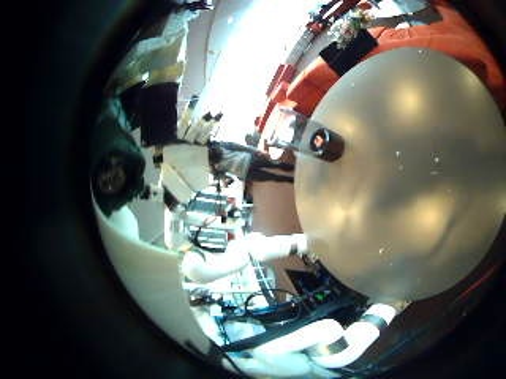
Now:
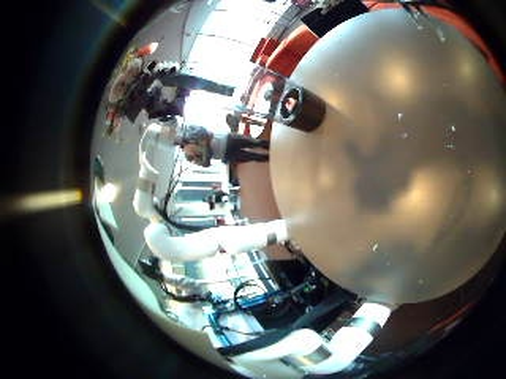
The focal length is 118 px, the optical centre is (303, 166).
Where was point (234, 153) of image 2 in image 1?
[253, 173]
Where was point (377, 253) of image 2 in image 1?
[384, 259]
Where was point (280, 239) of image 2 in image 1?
[300, 250]
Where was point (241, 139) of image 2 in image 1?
[260, 160]
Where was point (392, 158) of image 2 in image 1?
[395, 185]
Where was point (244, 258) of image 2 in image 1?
[249, 272]
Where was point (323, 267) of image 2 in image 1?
[338, 276]
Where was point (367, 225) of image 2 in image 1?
[377, 236]
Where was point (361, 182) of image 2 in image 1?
[372, 203]
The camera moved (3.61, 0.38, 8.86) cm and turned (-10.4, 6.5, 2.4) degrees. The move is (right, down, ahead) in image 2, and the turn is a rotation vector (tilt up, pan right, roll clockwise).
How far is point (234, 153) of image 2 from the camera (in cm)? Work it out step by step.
In image 1: (253, 173)
Lens distortion: too large to triangulate
Estimated depth ≈ 135.6 cm
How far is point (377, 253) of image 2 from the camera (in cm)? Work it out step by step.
In image 1: (384, 259)
Lens distortion: too large to triangulate
Estimated depth ≈ 18.5 cm
